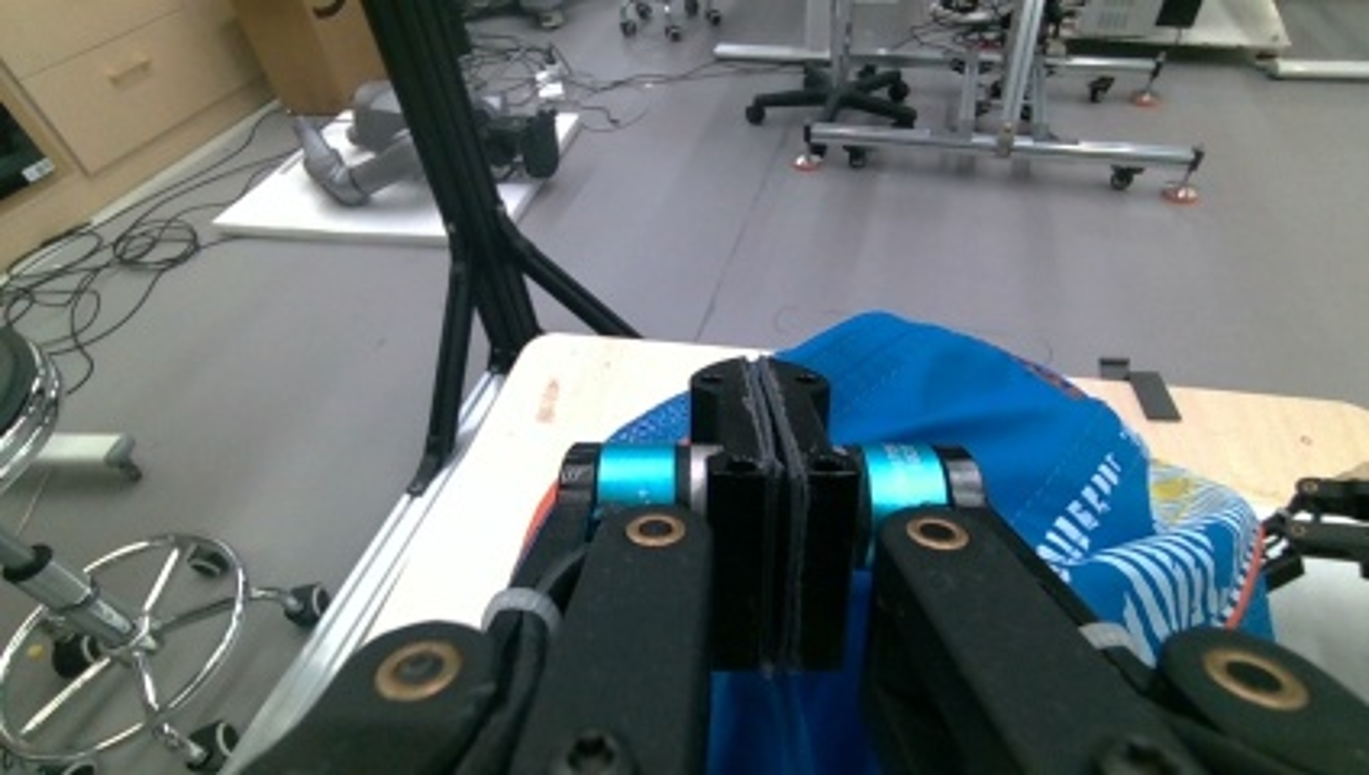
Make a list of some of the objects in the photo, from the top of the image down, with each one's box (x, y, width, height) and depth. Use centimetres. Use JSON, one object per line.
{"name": "cardboard box", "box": [232, 0, 155, 116], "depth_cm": 226.2}
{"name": "black office chair", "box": [746, 0, 171, 168], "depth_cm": 206.7}
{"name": "black tripod stand", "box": [365, 0, 271, 494], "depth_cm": 98.2}
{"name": "metal frame cart", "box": [807, 0, 397, 203], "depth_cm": 185.2}
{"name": "wooden drawer cabinet", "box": [23, 10, 232, 164], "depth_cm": 206.3}
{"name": "white board", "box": [213, 113, 365, 132], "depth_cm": 195.3}
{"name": "black office chair", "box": [0, 329, 329, 446], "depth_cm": 89.2}
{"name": "chrome stool base", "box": [0, 533, 329, 239], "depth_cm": 110.0}

